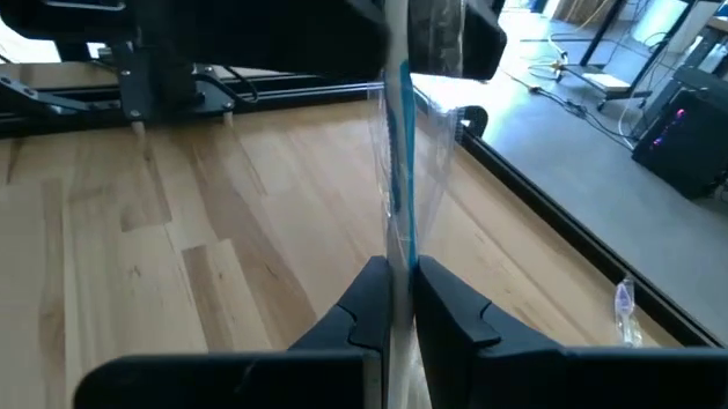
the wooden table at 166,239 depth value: 35.4cm
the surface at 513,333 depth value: 6.2cm
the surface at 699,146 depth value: 221.1cm
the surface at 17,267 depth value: 30.7cm
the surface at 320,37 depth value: 8.3cm
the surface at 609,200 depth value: 210.0cm
